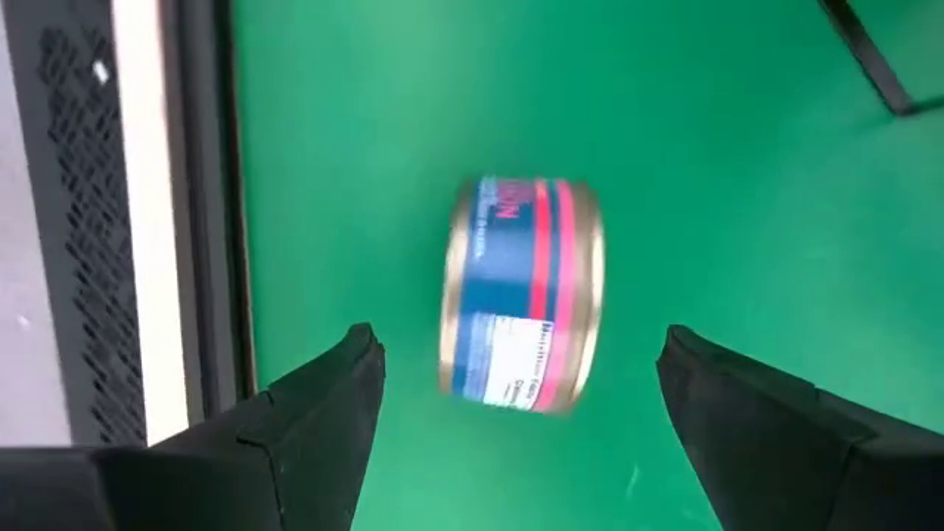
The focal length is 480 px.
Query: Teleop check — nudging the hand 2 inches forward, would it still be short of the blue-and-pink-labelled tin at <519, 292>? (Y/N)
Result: N.
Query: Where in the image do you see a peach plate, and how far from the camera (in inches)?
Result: Not in view.
